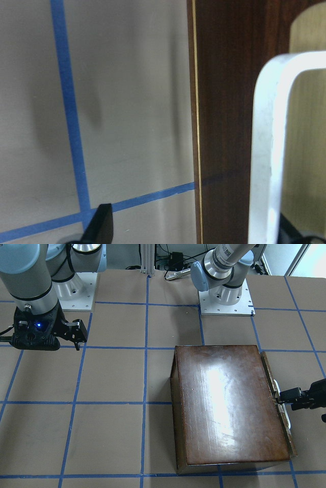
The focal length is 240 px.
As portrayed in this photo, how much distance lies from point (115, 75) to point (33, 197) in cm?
13.2

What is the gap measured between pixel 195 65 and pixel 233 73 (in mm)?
59

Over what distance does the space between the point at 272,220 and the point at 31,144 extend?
0.625 feet

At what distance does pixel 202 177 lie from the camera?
26.6 centimetres

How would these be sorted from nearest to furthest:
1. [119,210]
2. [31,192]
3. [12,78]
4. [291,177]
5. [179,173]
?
[291,177] < [12,78] < [31,192] < [119,210] < [179,173]

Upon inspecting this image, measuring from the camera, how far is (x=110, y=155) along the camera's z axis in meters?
0.233

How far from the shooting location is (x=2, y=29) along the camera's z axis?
17.9cm

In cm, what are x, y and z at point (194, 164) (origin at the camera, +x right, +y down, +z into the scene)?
(3.4, 4.8, 27.5)

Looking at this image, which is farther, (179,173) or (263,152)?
(179,173)

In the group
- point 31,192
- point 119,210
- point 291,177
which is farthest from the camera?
point 119,210

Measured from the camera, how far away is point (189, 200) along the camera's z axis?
284 mm

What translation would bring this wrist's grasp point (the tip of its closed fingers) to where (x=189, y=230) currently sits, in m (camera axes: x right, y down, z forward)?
(0.018, 0.076, 0.133)

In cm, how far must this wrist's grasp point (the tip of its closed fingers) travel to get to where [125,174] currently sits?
9.9

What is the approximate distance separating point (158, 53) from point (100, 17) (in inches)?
2.44

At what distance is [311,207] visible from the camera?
0.135 metres

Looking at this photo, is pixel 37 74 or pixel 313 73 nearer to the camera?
pixel 313 73

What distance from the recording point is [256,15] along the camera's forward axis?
0.519 ft

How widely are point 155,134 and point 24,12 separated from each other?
155mm

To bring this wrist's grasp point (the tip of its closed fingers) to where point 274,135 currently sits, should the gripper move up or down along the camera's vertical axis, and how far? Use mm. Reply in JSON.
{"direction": "up", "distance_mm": 51}

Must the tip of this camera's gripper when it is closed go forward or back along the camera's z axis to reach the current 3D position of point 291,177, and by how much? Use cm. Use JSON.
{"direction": "back", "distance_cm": 1.8}

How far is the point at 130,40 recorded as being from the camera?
8.71 inches

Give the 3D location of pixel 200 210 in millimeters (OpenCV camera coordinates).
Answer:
(43, 105, 283)

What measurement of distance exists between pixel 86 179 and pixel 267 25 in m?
0.199

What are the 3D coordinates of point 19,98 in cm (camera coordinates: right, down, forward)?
(-11.8, -2.0, 19.2)

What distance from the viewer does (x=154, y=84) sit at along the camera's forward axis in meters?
0.239

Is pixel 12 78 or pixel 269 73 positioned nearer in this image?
pixel 269 73

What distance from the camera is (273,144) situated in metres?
0.128
